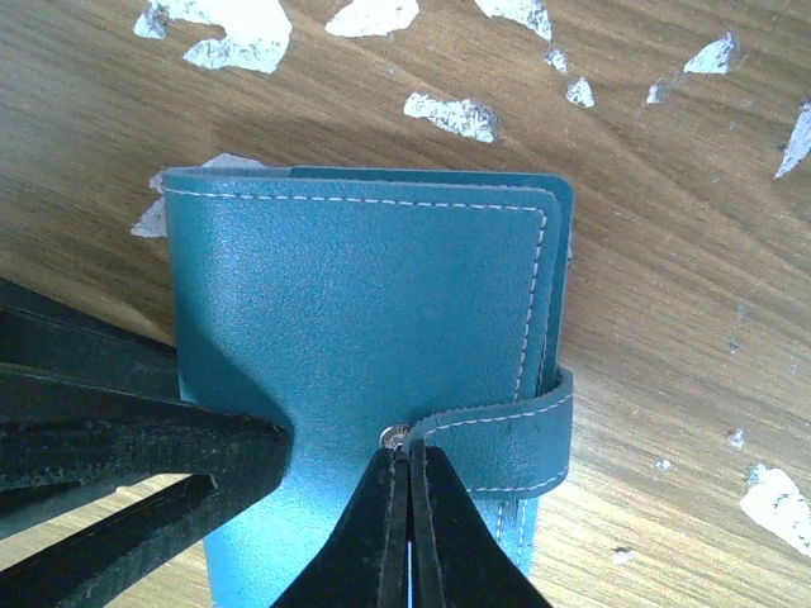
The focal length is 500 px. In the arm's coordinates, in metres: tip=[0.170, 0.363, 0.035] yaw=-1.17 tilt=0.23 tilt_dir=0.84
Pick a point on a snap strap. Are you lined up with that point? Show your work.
Snap strap: at (507, 436)
Where the gripper would land: (420, 415)
Gap right in the image: about 0.019 m
Gap up in the image: about 0.006 m (measured in the arm's xy plane; from this camera angle, the point appears below the landing spot)
Image right, in the arm's axes = (cos(yaw), sin(yaw)) = (cos(-1.17), sin(-1.17)) = (0.390, -0.921)
Image up, in the arm's axes = (-sin(yaw), cos(yaw)) = (0.921, 0.390)
Move = gap right * image right + gap up * image up = 0.019 * (0.390, -0.921) + 0.006 * (0.921, 0.390) = (0.013, -0.015) m
Target = tip + move = (0.170, 0.363) + (0.013, -0.015) = (0.183, 0.348) m
Length of the move = sqrt(0.013^2 + (-0.015)^2) = 0.01985 m
Lined up (within 0.02 m)? 0.01985 < 0.02, so yes
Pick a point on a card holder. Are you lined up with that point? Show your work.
Card holder: at (356, 291)
Where the gripper would land: (420, 415)
Gap right in the image: about -0.010 m
Gap up in the image: about 0.036 m
Image right, in the arm's axes = (cos(yaw), sin(yaw)) = (cos(-1.17), sin(-1.17)) = (0.390, -0.921)
Image up, in the arm's axes = (-sin(yaw), cos(yaw)) = (0.921, 0.390)
Move = gap right * image right + gap up * image up = -0.010 * (0.390, -0.921) + 0.036 * (0.921, 0.390) = (0.029, 0.023) m
Target = tip + move = (0.170, 0.363) + (0.029, 0.023) = (0.199, 0.386) m
Length of the move = sqrt(0.029^2 + 0.023^2) = 0.037 m
Lined up (within 0.02 m)? 0.037 >= 0.02, so no
